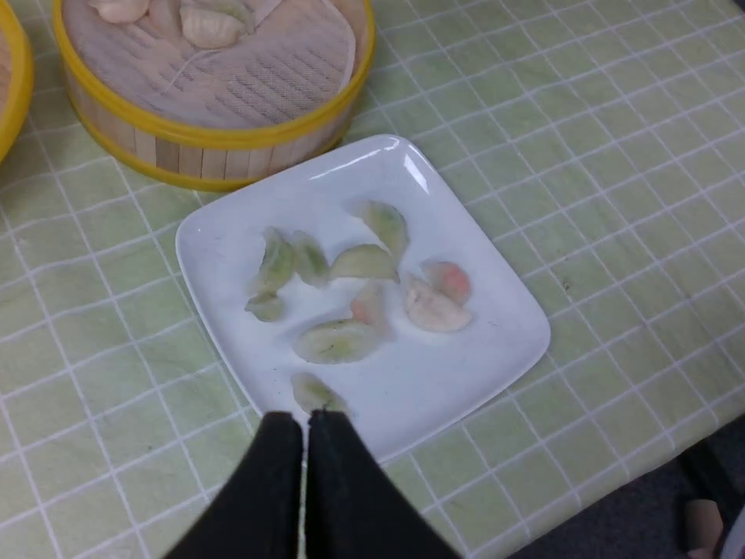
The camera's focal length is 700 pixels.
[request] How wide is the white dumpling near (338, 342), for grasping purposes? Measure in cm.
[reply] Looks like 3.2 centimeters.
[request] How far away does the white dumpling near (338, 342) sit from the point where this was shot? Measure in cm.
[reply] Depth: 50.9 centimeters.
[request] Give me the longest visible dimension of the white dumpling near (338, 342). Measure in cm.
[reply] Roughly 6.5 centimeters.
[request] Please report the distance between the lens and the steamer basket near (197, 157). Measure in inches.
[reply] That's 21.1 inches.
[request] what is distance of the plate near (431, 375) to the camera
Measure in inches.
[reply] 20.7 inches.
